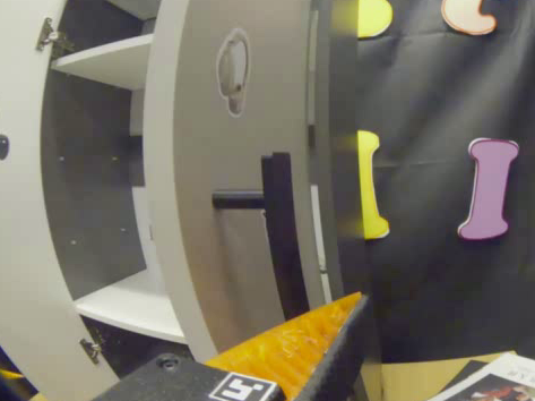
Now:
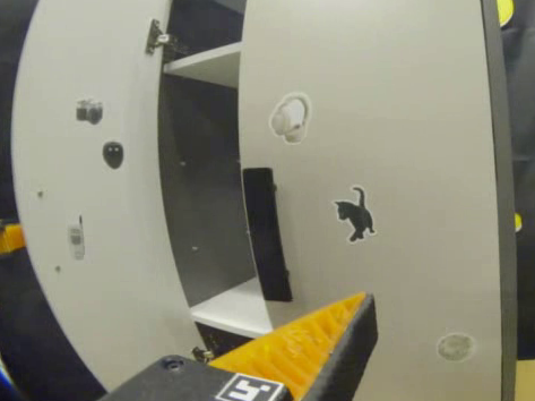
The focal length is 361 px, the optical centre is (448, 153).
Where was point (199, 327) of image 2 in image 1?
[85, 321]
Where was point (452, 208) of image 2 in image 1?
hidden
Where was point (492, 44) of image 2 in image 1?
[320, 49]
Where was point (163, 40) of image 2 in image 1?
[53, 37]
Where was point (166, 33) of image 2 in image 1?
[57, 30]
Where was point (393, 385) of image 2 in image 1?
hidden
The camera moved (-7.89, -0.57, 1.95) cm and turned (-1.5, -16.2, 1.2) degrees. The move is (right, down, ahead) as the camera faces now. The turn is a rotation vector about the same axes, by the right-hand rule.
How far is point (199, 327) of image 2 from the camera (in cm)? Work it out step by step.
In image 1: (85, 321)
Lens distortion: too large to triangulate
Depth ≈ 40.5 cm
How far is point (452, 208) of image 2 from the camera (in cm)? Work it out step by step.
In image 1: hidden, so can't triangulate
Depth ≈ 35.2 cm
